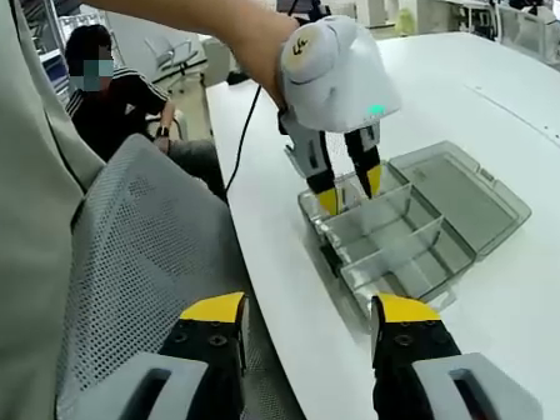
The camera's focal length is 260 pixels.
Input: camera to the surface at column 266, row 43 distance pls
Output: I'd say 0.178 m.
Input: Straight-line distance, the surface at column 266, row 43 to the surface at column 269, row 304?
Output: ~0.242 m
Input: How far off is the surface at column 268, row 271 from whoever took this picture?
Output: It's roughly 0.286 m from the lens.
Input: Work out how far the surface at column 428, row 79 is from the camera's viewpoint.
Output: Looks like 0.511 m.
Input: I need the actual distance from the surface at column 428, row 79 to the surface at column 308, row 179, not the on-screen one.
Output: Around 0.513 m.
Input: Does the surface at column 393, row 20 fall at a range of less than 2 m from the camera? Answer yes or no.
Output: no
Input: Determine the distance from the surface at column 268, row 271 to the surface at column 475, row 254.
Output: roughly 0.212 m
